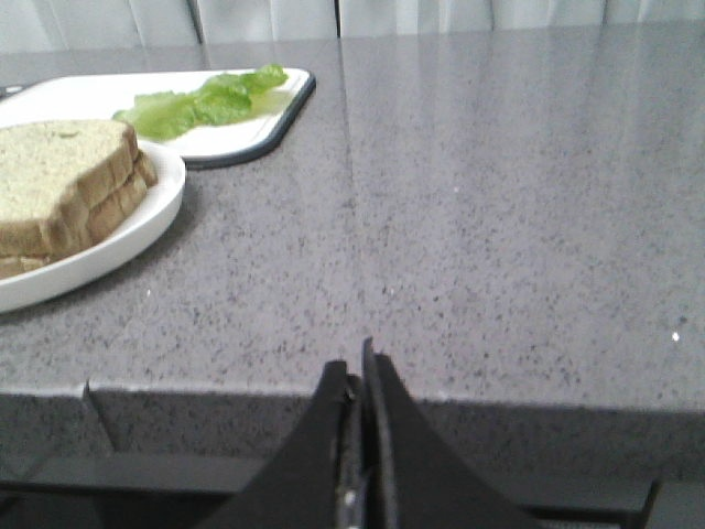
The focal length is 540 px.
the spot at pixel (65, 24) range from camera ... 77.3 centimeters
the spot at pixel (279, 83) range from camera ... 47.4 centimeters
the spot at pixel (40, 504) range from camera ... 23.6 centimeters
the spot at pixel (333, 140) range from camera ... 41.4 centimeters
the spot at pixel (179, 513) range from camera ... 22.9 centimeters
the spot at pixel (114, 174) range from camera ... 29.9 centimeters
